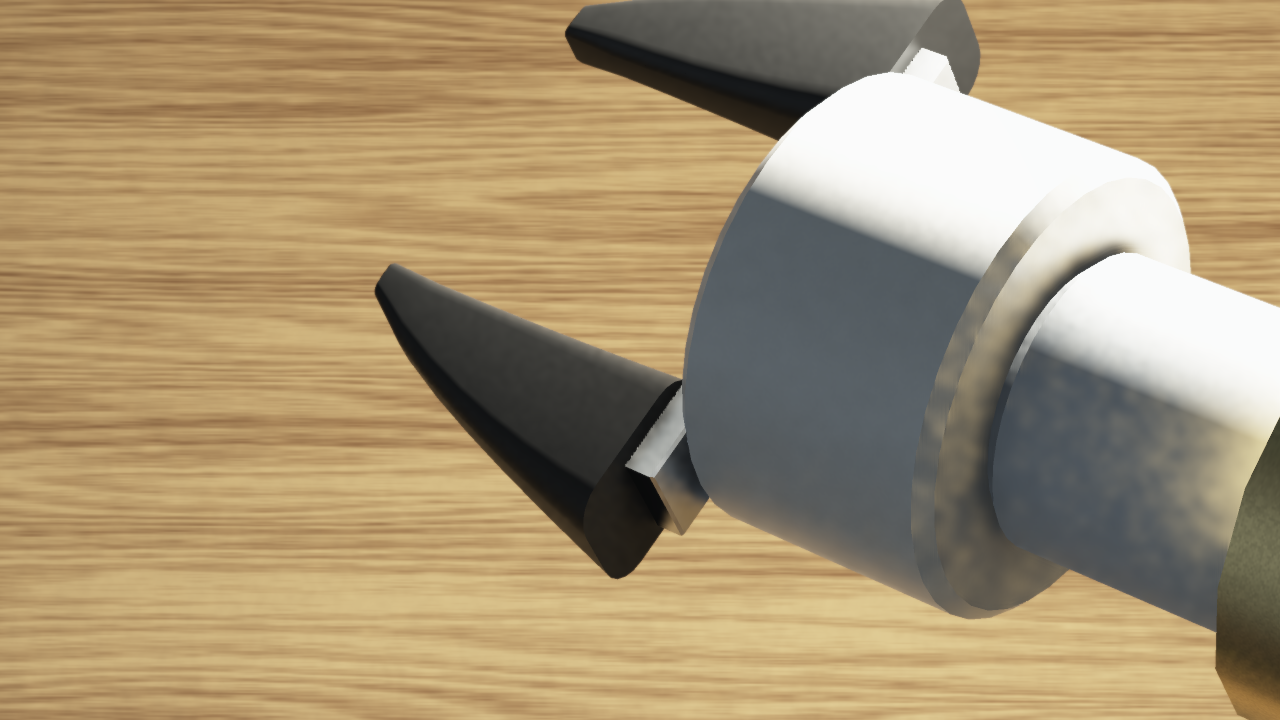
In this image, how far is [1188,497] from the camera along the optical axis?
0.655 metres

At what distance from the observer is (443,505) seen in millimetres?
1168

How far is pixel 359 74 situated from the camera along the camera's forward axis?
125.9 centimetres

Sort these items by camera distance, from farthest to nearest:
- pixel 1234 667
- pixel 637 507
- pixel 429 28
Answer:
pixel 429 28 > pixel 637 507 > pixel 1234 667

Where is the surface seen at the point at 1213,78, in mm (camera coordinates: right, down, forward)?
(166, -81, 1251)

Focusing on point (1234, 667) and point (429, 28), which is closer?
point (1234, 667)

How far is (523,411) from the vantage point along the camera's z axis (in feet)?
2.343

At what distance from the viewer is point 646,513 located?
2.337 feet

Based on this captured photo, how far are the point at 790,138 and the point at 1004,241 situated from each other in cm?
4.4

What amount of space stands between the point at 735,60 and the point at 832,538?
0.319 ft

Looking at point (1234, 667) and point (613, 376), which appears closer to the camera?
point (1234, 667)

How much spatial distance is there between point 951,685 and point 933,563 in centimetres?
45.6

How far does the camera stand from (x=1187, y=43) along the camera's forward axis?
4.132 feet

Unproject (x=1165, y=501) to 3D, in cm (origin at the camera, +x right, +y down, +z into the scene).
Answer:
(8.0, 2.2, 65.7)

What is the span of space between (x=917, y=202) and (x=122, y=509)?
1.742ft

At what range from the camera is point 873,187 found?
0.679m

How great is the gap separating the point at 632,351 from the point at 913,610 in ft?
0.374

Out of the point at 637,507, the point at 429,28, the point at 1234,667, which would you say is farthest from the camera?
the point at 429,28

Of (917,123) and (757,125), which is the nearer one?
(917,123)

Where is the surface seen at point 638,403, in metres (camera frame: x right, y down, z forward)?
(0.000, 0.007, 0.704)

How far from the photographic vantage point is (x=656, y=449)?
2.299ft

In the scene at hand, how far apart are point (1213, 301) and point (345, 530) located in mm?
523

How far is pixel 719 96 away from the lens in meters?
0.746
